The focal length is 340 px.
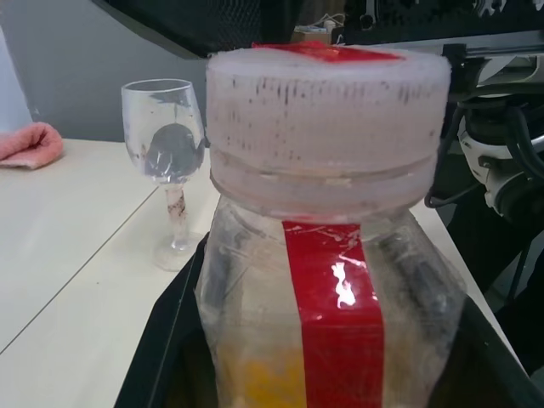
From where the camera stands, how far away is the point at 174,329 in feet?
0.198

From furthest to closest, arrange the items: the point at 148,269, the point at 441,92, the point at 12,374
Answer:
the point at 148,269
the point at 12,374
the point at 441,92

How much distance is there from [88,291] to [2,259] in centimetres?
11.8

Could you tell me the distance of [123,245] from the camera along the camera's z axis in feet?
1.186

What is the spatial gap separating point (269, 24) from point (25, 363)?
0.289 metres

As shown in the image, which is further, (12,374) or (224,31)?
(12,374)

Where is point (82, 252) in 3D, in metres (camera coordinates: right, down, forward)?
(-0.201, 0.050, 0.350)

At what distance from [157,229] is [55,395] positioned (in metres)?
0.192

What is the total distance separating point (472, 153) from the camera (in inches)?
10.07

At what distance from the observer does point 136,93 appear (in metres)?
0.257

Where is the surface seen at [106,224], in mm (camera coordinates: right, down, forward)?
(-196, 23, 394)

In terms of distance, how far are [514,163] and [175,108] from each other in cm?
25.7

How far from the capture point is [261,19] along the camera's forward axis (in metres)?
0.078

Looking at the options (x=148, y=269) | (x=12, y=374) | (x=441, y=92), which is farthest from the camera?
(x=148, y=269)

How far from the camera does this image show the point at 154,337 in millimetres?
60

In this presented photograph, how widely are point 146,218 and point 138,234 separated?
0.031 metres

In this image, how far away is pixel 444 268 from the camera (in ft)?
0.216

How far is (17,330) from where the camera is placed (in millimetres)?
266

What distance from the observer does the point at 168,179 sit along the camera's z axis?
0.969ft

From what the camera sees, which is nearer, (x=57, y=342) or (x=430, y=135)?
(x=430, y=135)

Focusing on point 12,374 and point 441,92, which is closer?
point 441,92

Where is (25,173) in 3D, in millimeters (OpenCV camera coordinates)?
(-386, -50, 517)

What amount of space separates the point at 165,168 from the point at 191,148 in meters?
0.029
